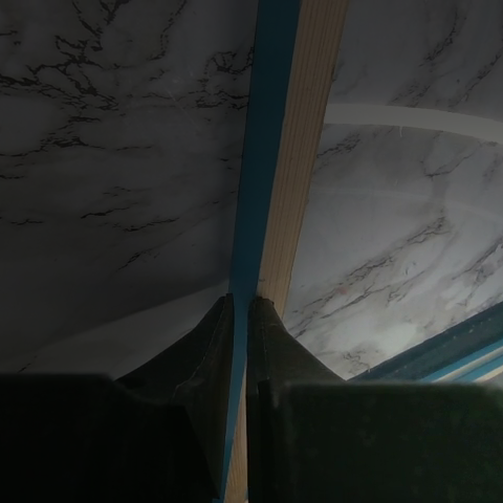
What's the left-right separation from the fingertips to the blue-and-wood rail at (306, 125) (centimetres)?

Roughly 2 centimetres to the right for the blue-and-wood rail at (306, 125).

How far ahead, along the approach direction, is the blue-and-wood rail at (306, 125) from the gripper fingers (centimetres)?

2 centimetres forward.

